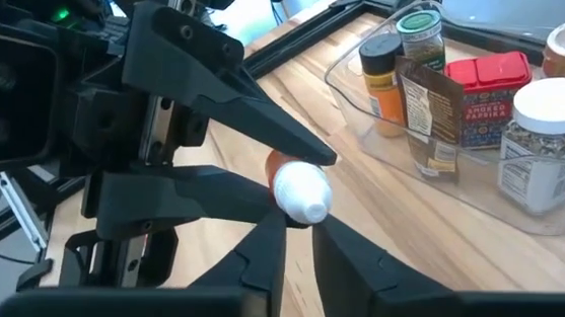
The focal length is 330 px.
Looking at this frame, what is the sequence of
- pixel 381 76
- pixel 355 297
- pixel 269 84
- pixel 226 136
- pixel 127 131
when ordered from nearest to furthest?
1. pixel 355 297
2. pixel 127 131
3. pixel 381 76
4. pixel 226 136
5. pixel 269 84

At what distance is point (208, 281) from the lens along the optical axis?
0.060 meters

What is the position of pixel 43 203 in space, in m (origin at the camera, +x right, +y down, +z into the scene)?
(-0.453, 0.085, 0.601)

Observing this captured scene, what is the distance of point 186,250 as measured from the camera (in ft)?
1.351

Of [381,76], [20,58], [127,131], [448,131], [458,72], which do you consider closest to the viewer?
[20,58]

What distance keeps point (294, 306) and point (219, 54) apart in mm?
252

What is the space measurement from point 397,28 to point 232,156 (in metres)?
0.288

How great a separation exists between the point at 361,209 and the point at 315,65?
0.338m

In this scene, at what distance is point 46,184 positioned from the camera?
605 mm

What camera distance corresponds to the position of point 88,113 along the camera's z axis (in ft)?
0.400

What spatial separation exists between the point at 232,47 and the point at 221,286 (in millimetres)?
117

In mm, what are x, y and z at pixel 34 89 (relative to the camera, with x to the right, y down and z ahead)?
(-91, -25, 118)

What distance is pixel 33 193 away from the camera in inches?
23.14

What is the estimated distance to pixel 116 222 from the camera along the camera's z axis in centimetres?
12.6

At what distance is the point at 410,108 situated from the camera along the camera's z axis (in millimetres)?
323

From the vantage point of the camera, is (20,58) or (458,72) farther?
(458,72)

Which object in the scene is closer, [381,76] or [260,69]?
[381,76]

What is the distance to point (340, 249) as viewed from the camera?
0.075 metres

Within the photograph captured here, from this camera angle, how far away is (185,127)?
0.530 feet

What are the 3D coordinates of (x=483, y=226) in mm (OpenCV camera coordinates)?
(180, 61, 296)

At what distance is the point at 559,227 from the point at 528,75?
0.424 ft

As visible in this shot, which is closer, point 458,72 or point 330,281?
point 330,281

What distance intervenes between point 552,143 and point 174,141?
0.244 m
